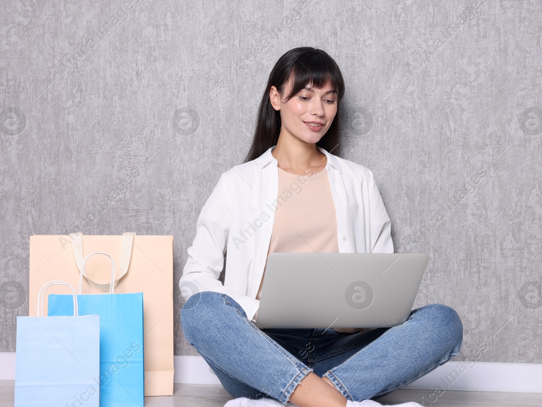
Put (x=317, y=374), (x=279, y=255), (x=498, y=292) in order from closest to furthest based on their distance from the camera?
1. (x=279, y=255)
2. (x=317, y=374)
3. (x=498, y=292)

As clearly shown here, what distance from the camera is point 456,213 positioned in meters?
2.06

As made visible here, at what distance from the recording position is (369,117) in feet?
6.88

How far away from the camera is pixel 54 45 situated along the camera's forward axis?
217cm

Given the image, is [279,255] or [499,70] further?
[499,70]

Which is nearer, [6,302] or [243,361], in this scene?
[243,361]

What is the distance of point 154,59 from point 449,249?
51.8 inches

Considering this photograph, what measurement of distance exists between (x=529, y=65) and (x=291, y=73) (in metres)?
0.89

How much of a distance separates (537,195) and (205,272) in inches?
48.6

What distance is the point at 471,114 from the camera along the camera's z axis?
2.06m

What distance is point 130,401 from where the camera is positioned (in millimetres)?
1727

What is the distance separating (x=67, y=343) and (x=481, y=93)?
1.64m

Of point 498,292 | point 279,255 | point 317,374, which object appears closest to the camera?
point 279,255

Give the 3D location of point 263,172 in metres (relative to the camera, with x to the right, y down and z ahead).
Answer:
(-0.03, -0.11, 1.92)

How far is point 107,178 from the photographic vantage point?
2.14 meters

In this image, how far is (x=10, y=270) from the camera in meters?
2.17

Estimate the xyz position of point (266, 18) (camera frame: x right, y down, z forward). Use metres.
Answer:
(-0.02, -0.69, 2.11)

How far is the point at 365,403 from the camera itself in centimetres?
142

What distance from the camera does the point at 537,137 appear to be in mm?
2044

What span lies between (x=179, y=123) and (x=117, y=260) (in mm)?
571

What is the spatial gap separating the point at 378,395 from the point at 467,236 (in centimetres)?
80

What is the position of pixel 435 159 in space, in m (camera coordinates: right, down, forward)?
(0.61, -0.16, 2.07)

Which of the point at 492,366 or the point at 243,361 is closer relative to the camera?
the point at 243,361
